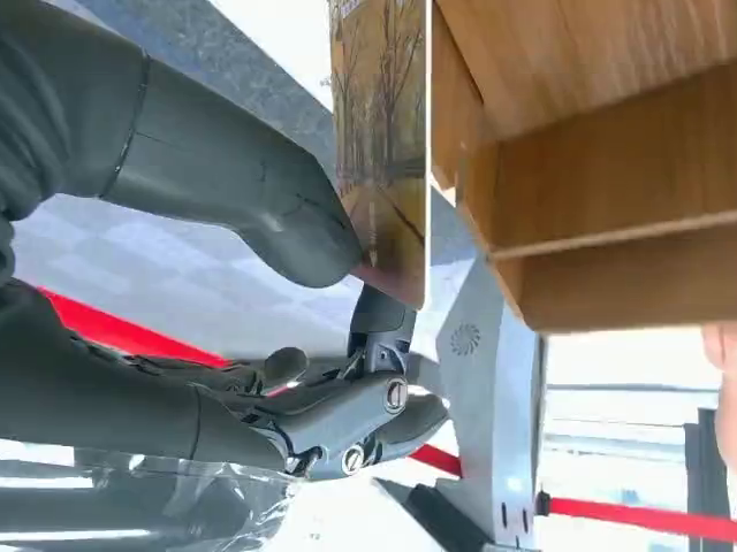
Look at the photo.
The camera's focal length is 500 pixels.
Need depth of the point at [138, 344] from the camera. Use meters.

About 0.74 m.

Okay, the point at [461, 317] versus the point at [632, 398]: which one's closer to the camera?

The point at [461, 317].

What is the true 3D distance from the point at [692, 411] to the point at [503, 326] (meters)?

About 2.50 m.

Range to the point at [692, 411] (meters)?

About 3.06 m.

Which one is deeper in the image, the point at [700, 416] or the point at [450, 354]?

The point at [700, 416].

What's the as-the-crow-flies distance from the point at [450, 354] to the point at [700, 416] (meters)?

About 2.52 m.

